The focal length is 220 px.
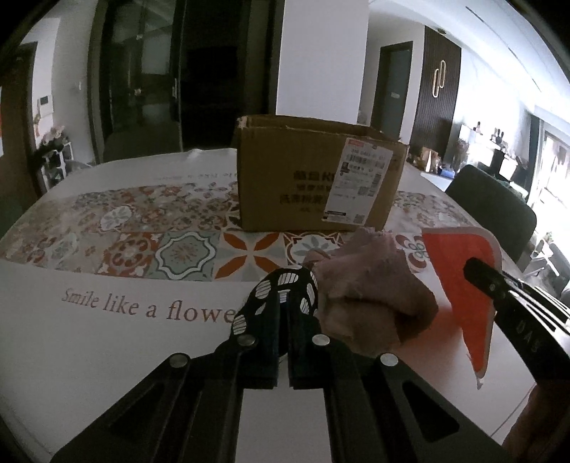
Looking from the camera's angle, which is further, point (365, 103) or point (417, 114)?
point (365, 103)

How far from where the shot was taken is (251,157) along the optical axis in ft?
0.830

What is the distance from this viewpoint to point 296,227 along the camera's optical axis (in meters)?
0.324

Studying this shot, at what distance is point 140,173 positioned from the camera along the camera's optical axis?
0.520 meters

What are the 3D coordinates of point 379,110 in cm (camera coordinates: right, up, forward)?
(158.4, 205.5, 305.1)

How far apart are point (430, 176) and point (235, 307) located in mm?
2646

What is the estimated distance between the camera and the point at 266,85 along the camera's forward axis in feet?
4.320

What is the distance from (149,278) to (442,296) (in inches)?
15.40

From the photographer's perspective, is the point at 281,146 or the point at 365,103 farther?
the point at 365,103

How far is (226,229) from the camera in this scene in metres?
0.327

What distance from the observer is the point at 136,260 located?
0.833 feet

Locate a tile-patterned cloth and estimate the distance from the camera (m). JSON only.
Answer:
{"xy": [150, 245], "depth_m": 0.282}

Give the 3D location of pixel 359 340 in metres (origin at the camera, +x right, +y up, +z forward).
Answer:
(0.063, -0.091, 0.161)

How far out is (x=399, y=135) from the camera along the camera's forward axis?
2.468 m

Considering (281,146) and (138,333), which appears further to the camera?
(281,146)

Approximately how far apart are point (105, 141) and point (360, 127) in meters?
0.942

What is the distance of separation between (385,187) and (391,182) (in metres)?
0.011

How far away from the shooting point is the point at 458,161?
213.2 cm
